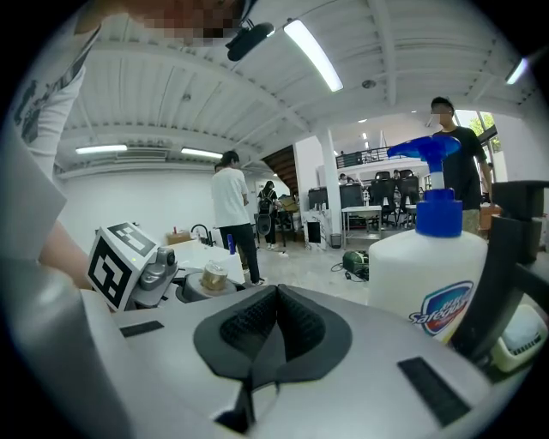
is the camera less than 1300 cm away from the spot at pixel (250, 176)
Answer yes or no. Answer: Yes
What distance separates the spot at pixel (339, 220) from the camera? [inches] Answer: Roughly 109.0 in
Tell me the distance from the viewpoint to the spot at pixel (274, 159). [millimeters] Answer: Roughly 4435 mm
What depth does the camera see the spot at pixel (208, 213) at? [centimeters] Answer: Roughly 455.1 cm
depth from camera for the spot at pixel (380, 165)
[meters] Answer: Roughly 5.998 m
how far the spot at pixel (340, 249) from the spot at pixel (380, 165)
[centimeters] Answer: Roughly 695.5 cm
